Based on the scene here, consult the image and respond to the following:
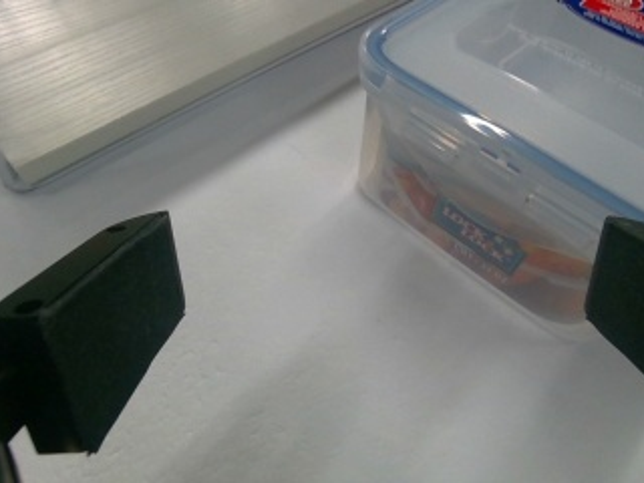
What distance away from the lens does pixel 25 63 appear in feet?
0.68

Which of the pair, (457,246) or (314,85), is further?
(314,85)

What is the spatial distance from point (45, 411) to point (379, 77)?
0.12 meters

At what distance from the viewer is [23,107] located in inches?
7.48

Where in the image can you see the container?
(570, 151)

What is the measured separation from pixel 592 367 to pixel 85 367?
0.15m

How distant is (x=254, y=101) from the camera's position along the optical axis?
0.22 meters

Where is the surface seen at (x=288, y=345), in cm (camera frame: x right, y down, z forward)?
(-1.1, 3.5, 14.9)

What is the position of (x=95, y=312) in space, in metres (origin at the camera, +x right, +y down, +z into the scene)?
(-0.035, 0.011, 0.070)

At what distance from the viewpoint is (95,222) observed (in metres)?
0.18

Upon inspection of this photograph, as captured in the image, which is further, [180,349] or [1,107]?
[1,107]

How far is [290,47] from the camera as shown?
0.763 feet

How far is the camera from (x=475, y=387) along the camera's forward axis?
0.14 m

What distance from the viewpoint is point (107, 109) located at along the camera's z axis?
191 mm

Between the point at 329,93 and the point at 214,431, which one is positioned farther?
the point at 329,93

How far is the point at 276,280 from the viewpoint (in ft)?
0.54

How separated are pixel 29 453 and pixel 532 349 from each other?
155 millimetres

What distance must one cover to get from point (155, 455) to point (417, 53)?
148 mm
